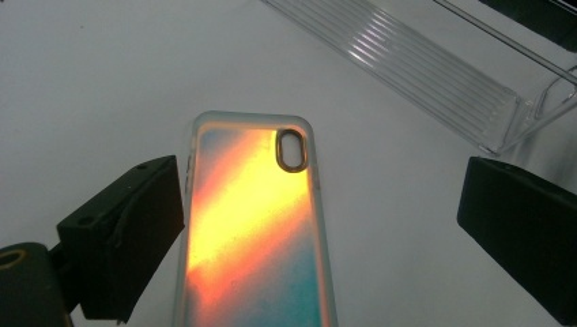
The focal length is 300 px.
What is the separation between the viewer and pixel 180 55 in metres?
0.214

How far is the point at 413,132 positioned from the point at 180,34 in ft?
0.627

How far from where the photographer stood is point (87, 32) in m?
0.207

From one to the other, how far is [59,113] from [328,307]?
0.187 meters

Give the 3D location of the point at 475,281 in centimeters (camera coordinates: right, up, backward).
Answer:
(11.0, -6.9, -17.2)

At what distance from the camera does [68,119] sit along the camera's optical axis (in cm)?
17.1

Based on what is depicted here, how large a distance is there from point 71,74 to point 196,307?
0.165 m

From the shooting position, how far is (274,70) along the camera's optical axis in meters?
0.225

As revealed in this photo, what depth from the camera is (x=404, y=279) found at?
0.164 m

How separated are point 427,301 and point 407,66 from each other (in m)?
0.190

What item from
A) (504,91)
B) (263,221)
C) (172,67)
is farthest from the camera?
(504,91)

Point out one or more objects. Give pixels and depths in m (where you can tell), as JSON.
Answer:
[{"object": "case", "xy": [255, 225], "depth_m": 0.163}, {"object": "ribbed clear tray", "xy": [421, 67]}]

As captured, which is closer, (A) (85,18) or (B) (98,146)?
(B) (98,146)

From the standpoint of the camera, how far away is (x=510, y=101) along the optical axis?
0.859 feet

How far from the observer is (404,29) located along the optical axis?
0.934ft

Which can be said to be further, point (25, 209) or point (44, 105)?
point (44, 105)

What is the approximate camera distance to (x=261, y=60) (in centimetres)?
22.7

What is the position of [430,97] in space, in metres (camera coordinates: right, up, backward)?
(0.118, 0.055, -0.243)
